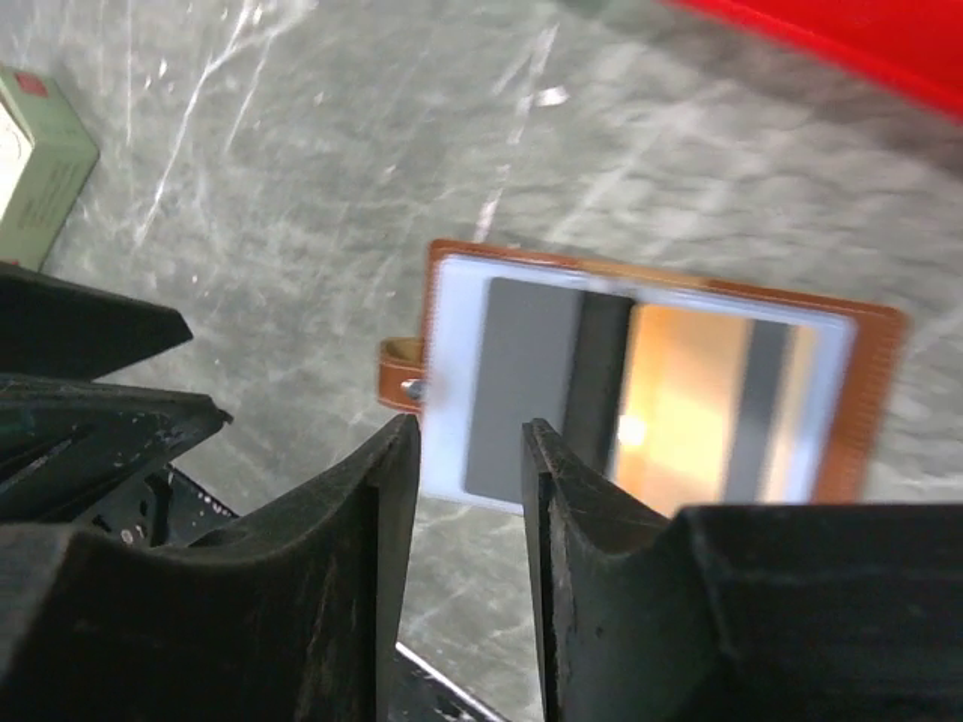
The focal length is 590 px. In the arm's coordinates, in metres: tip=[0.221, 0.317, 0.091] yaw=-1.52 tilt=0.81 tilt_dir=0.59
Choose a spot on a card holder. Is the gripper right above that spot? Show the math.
Card holder: pixel (847, 379)
Where the gripper would land: (578, 368)
Error right in the picture: about 0.083 m
Error up in the picture: about 0.004 m
Picture right, in the arm's axes = (cos(yaw), sin(yaw)) = (cos(-1.52), sin(-1.52)) = (0.051, -0.999)
Picture up, in the arm's axes = (-sin(yaw), cos(yaw)) = (0.999, 0.051)
Move = error right * picture right + error up * picture up = 0.083 * (0.051, -0.999) + 0.004 * (0.999, 0.051) = (0.008, -0.083) m
Goal = tip + move = (0.221, 0.317) + (0.008, -0.083) = (0.229, 0.234) m
Distance to move = sqrt(0.008^2 + (-0.083)^2) = 0.083 m
Lined up (within 0.02 m)? 0.083 >= 0.02, so no
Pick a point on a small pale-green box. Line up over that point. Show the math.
Small pale-green box: pixel (48, 154)
Where the gripper would land: (578, 368)
Error right in the picture: about -0.282 m
Error up in the picture: about 0.084 m
Picture right, in the arm's axes = (cos(yaw), sin(yaw)) = (cos(-1.52), sin(-1.52)) = (0.051, -0.999)
Picture up, in the arm's axes = (-sin(yaw), cos(yaw)) = (0.999, 0.051)
Move = error right * picture right + error up * picture up = -0.282 * (0.051, -0.999) + 0.084 * (0.999, 0.051) = (0.070, 0.286) m
Goal = tip + move = (0.221, 0.317) + (0.070, 0.286) = (0.291, 0.603) m
Distance to move = sqrt(0.070^2 + 0.286^2) = 0.294 m
Lined up to begin with (within 0.02 m)? 0.294 >= 0.02, so no
